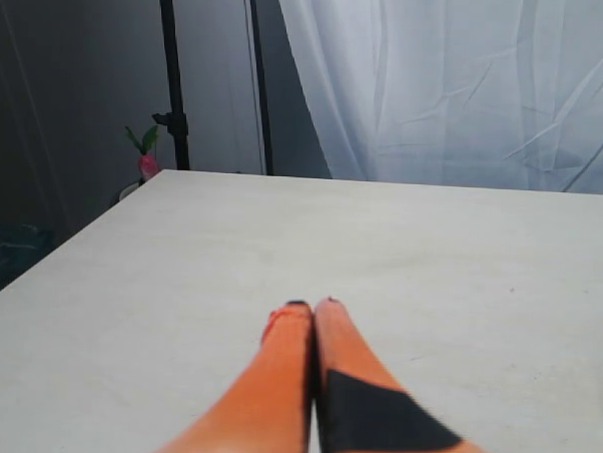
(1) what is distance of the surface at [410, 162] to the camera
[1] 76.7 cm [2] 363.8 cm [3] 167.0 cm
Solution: [1]
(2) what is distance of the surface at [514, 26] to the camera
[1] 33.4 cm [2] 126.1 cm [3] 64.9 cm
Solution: [3]
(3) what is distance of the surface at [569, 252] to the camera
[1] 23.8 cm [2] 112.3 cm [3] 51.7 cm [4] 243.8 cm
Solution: [3]
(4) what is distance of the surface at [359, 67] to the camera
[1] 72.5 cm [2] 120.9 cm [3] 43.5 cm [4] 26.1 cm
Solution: [1]
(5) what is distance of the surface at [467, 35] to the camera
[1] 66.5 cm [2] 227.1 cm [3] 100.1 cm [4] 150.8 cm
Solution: [1]
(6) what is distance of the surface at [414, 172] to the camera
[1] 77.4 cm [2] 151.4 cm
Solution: [1]
